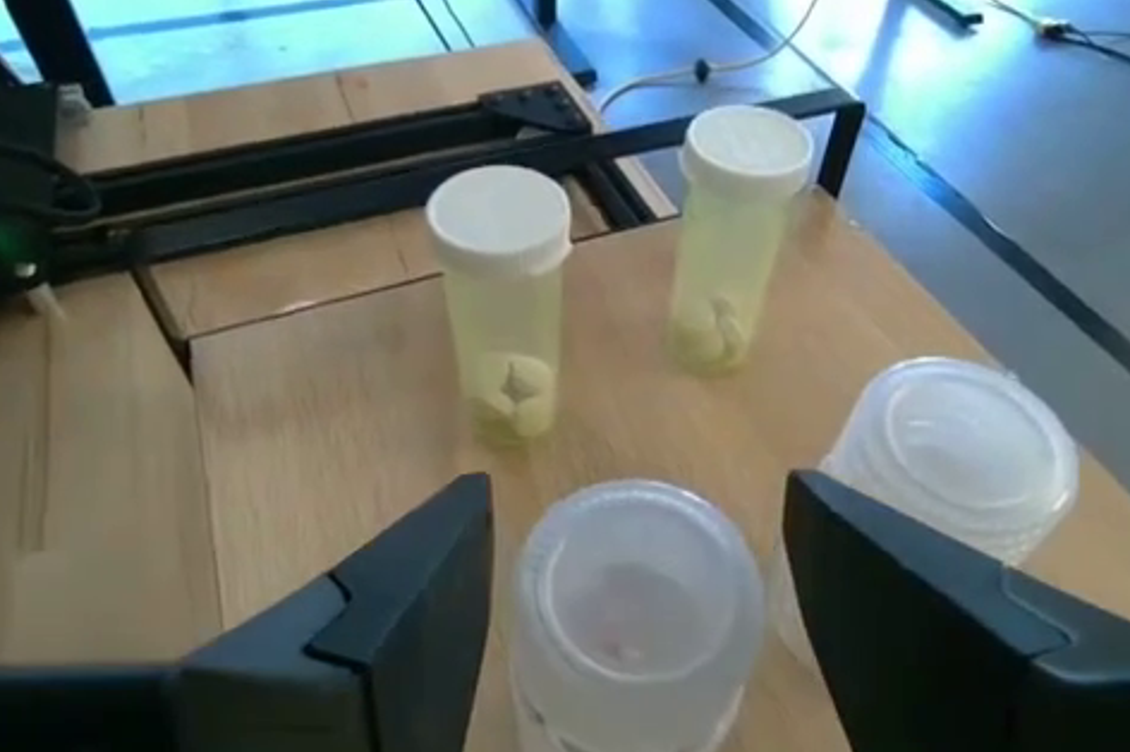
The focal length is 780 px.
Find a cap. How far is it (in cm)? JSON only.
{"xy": [496, 211], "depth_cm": 14.5}
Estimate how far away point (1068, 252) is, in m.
1.846
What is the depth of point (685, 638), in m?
0.097
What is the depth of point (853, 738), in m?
0.087
